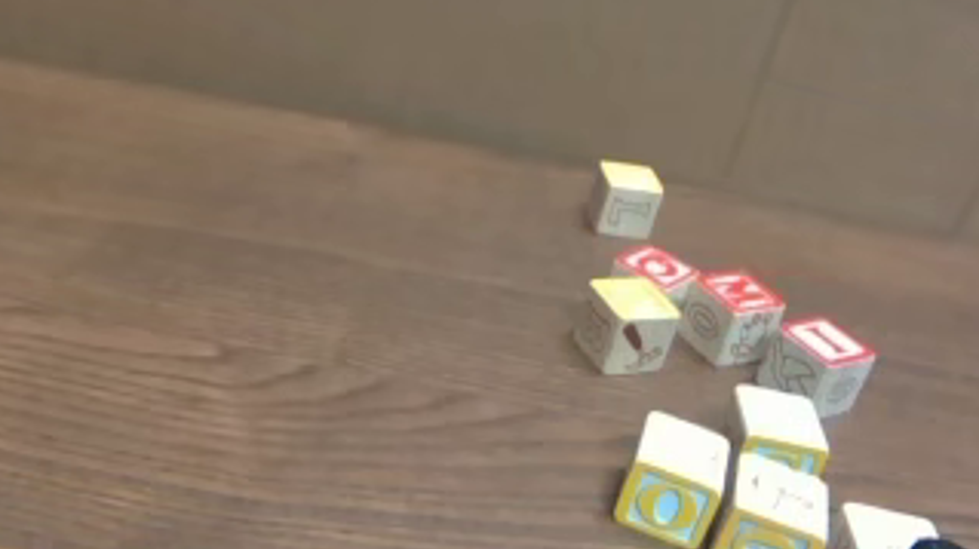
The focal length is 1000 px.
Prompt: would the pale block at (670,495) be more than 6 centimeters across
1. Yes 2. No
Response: 2. No

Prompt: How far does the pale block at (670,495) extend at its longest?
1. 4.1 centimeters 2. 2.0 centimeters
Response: 1. 4.1 centimeters

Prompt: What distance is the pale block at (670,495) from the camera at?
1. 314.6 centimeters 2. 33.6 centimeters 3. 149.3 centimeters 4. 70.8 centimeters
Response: 2. 33.6 centimeters

